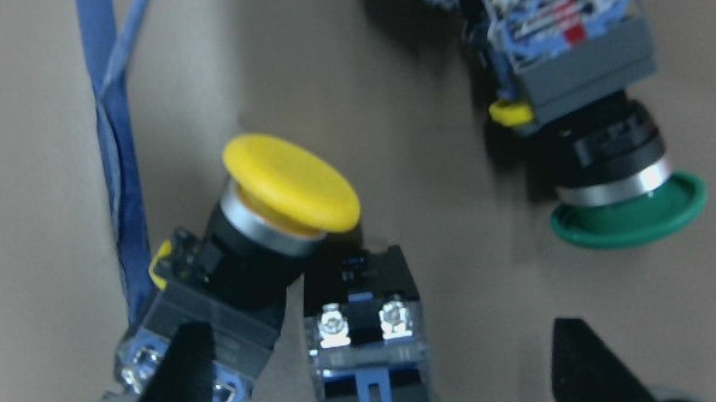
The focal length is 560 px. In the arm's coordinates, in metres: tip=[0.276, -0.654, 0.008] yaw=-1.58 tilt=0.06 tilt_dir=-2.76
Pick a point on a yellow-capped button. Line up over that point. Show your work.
Yellow-capped button: at (286, 182)
Where the gripper would land: (377, 333)
Offset right in the picture: about -0.023 m
Offset up in the picture: about 0.050 m
Picture right, in the arm's axes = (cos(yaw), sin(yaw)) = (cos(-1.58), sin(-1.58)) = (-0.009, -1.000)
Picture up, in the arm's axes = (-sin(yaw), cos(yaw)) = (1.000, -0.009)
Move = offset right * picture right + offset up * picture up = -0.023 * (-0.009, -1.000) + 0.050 * (1.000, -0.009) = (0.050, 0.023) m
Goal = tip + move = (0.276, -0.654) + (0.050, 0.023) = (0.326, -0.631) m
Length of the move = sqrt(0.050^2 + 0.023^2) = 0.055 m
Lined up already (within 0.02 m)? 0.055 >= 0.02, so no
